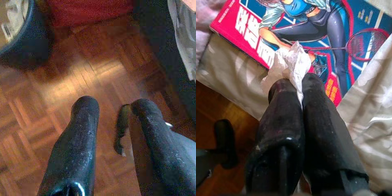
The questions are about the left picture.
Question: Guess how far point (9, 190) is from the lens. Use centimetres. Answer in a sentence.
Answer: From where the picture was taken, point (9, 190) is about 63.6cm away.

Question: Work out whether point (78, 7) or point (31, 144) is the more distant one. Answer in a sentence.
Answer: In terms of distance to the camera, between point (78, 7) and point (31, 144) the larger belongs to point (31, 144).

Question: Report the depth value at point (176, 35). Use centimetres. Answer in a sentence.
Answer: The range from the camera to point (176, 35) is 38.4cm.

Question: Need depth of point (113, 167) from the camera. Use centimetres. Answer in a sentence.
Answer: From the lens, point (113, 167) is about 62.9cm away.

